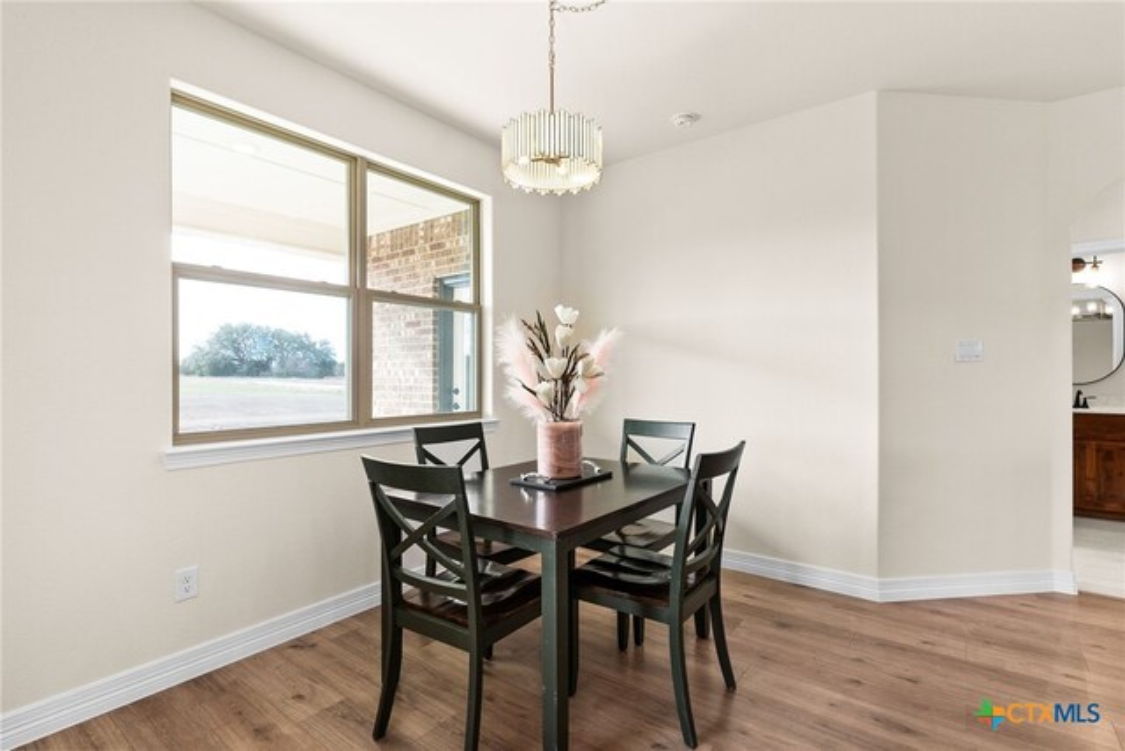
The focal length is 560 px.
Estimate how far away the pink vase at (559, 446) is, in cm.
227.3
